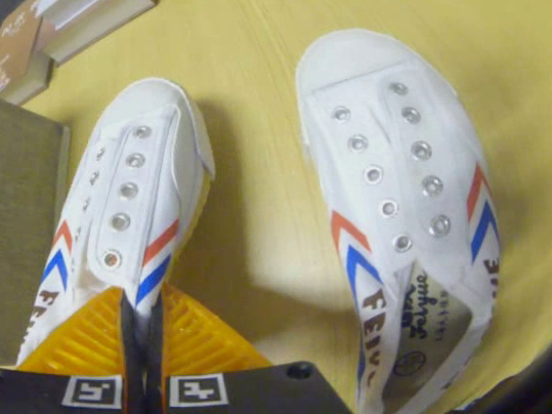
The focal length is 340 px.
The distance from the camera to the spot at pixel (x=265, y=90) comes out to twenty-four centimetres.
The distance from the camera to the spot at pixel (x=20, y=375) comes out to six centimetres.
The distance from the camera to the spot at pixel (x=335, y=340) comes out to nineteen centimetres.
The distance from the camera to the spot at pixel (x=156, y=292) comes out to thirteen centimetres.
